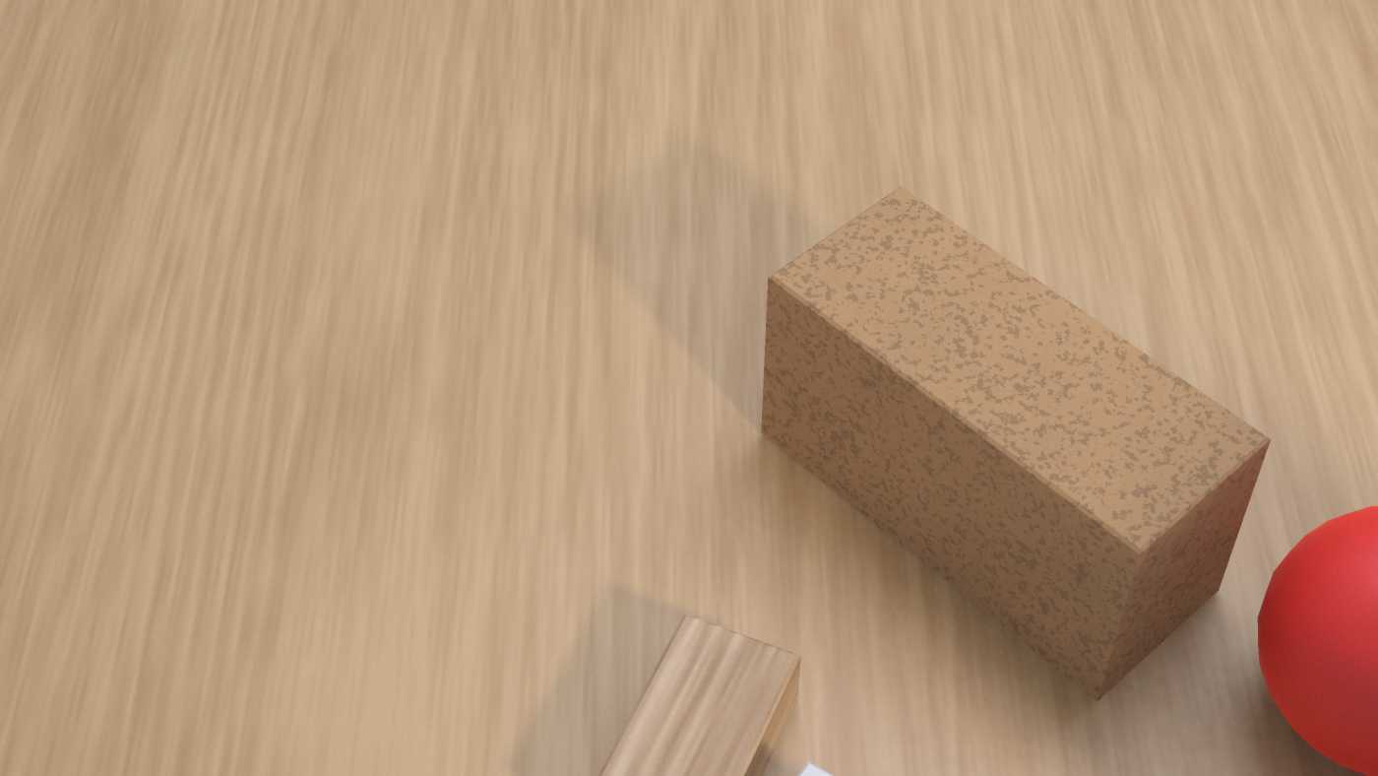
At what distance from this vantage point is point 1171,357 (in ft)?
1.78

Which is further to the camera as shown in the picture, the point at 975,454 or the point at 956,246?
the point at 956,246

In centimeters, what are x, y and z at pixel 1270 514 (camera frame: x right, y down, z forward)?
(14.8, 3.2, 50.7)

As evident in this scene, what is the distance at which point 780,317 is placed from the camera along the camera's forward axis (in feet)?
1.59

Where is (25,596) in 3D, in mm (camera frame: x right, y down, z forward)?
(-163, 51, 490)

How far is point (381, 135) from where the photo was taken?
1.974 ft

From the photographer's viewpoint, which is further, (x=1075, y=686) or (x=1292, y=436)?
(x=1292, y=436)

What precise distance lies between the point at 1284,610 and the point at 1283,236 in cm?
16.8

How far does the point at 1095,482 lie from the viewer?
438 mm

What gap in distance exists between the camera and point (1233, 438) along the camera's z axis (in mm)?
446

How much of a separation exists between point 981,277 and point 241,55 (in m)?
0.27

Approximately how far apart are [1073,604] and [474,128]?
0.25 m

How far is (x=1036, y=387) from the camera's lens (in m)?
0.46

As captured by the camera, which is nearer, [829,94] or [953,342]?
[953,342]

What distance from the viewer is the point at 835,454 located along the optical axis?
1.643ft

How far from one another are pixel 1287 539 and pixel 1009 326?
0.322 feet

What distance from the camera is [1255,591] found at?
491 millimetres
